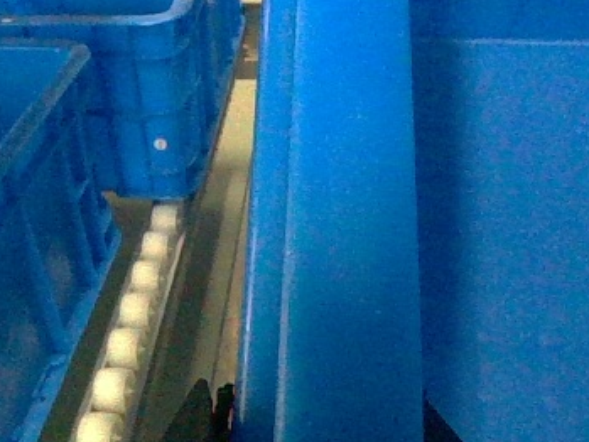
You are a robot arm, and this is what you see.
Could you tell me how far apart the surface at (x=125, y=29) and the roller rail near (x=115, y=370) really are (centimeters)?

24.2 centimetres

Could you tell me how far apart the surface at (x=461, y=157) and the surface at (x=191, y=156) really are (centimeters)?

34.1 centimetres

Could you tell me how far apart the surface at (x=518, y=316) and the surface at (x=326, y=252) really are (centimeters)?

18.8 centimetres

